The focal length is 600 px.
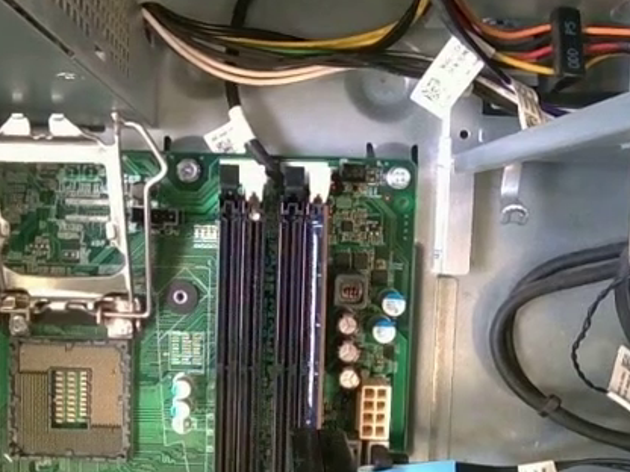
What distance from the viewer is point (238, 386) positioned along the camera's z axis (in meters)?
0.201

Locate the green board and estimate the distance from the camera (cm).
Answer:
(184,345), 20.5 cm

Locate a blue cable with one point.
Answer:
[399,468]

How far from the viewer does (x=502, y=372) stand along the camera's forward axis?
221mm

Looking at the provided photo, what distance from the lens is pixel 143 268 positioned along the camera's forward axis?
7.87 inches

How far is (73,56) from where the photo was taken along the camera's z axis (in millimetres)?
121

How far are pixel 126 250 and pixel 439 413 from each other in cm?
13.1

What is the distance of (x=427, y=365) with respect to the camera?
224 millimetres

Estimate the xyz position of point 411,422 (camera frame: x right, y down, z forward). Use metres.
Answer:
(0.036, 0.070, 0.222)

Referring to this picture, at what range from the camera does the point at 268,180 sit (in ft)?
0.636

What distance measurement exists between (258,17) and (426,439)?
16.6 centimetres

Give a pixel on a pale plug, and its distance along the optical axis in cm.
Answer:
[373, 412], 19.9 cm

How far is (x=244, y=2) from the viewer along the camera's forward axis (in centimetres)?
21.1

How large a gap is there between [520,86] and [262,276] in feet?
0.325

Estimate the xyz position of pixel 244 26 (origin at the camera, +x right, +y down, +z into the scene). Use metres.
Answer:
(-0.025, -0.074, 0.213)

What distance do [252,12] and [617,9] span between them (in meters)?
0.119

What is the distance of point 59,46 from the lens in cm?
11.4

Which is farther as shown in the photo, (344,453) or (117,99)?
(117,99)

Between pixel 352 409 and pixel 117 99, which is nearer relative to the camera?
pixel 117 99

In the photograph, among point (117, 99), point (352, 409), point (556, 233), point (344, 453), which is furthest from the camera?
point (556, 233)
